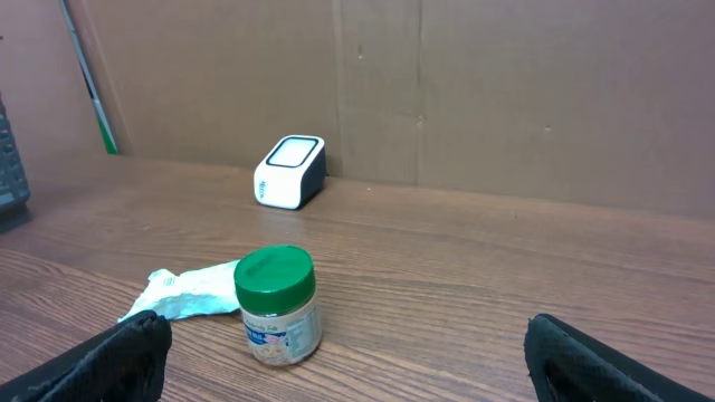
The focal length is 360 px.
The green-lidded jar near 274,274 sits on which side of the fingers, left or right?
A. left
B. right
A

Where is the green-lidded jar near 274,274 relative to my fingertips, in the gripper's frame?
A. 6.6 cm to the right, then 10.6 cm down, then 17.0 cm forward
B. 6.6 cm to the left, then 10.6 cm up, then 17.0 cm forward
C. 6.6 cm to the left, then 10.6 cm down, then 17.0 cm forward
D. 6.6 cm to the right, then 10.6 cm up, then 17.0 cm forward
C

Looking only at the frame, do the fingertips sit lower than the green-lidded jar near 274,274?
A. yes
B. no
A

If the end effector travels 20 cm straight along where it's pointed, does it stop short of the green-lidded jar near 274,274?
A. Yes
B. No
B

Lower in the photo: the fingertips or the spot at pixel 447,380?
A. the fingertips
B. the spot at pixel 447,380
B

